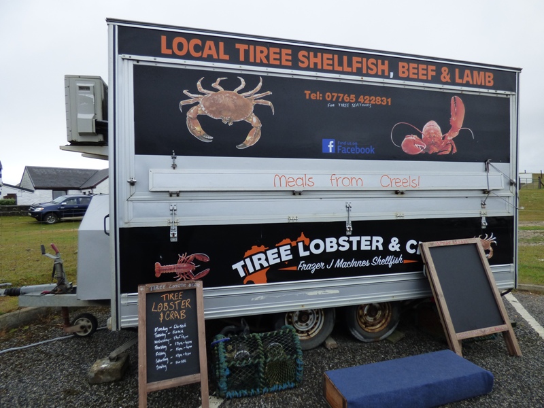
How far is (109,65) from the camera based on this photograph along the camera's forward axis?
2.79 m

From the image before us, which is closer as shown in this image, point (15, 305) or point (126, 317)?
point (126, 317)

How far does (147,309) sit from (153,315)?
7 cm

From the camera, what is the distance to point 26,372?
10.6ft

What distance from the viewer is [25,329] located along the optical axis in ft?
13.6

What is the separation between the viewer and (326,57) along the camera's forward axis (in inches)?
129

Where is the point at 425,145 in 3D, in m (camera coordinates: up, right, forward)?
(0.65, 1.71, 3.54)

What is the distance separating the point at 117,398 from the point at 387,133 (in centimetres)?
367

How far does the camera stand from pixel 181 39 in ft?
9.64

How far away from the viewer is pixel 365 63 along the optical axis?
3.39 metres

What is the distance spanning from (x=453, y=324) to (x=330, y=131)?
8.08 feet

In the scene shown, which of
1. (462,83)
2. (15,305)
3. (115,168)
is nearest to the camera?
(115,168)

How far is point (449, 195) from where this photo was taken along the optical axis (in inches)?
142

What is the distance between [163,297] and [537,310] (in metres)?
5.28

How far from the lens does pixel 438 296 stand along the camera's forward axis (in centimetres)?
343

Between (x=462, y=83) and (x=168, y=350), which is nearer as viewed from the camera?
(x=168, y=350)

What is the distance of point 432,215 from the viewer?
11.7 ft

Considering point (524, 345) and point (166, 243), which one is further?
point (524, 345)

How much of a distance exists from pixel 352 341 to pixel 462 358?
1125 millimetres

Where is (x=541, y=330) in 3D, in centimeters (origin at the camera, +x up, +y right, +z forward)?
(-162, 344, 407)

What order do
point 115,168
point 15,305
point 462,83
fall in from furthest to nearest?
point 15,305 > point 462,83 > point 115,168

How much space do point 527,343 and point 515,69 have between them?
3275 millimetres

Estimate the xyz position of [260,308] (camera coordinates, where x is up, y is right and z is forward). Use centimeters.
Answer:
(-103, -12, 314)
